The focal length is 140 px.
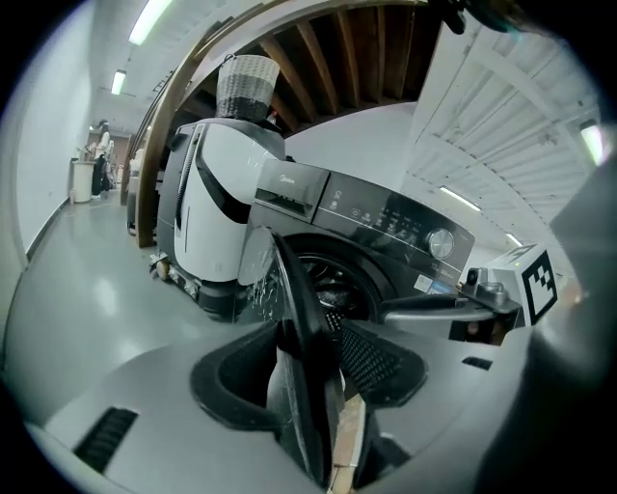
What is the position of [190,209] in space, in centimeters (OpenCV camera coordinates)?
(-56.7, -19.1, 57.7)

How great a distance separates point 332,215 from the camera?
324 millimetres

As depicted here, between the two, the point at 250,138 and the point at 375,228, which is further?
the point at 250,138

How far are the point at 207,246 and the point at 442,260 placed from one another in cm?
87.0

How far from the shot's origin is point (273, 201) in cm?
37.5

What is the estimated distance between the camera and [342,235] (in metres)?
0.322

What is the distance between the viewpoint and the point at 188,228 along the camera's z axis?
0.599m

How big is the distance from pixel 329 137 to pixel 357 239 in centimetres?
180.5

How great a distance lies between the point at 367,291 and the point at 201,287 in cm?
83.3

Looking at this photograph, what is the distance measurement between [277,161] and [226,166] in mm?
358

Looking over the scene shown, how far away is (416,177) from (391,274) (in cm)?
425.4

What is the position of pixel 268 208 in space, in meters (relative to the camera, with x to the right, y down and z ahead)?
(-0.109, -0.112, 0.386)

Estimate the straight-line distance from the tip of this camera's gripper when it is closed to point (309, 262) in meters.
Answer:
0.265

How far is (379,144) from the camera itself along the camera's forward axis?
1399mm

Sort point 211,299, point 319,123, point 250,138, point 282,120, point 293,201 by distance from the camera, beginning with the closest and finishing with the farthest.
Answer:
point 293,201, point 250,138, point 211,299, point 282,120, point 319,123

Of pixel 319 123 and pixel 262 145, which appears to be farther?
pixel 319 123

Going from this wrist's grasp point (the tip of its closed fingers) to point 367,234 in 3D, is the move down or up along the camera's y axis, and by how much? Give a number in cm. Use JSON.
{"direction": "up", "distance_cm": 8.5}

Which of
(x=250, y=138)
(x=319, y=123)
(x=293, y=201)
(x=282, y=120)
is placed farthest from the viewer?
(x=319, y=123)

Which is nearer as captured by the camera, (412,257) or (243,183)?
(412,257)

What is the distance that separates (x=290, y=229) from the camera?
36.6 centimetres

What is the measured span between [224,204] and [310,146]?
1.538 metres

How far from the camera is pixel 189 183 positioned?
551mm

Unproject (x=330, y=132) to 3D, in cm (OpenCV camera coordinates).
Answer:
(26.8, -142.4, 148.8)

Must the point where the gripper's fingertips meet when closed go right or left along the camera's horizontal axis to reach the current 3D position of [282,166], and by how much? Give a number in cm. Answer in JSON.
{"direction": "left", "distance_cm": 7.5}

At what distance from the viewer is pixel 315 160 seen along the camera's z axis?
5.356 feet

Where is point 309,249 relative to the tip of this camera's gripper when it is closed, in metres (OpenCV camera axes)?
(-0.004, -0.053, 0.249)

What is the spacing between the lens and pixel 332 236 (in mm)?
331
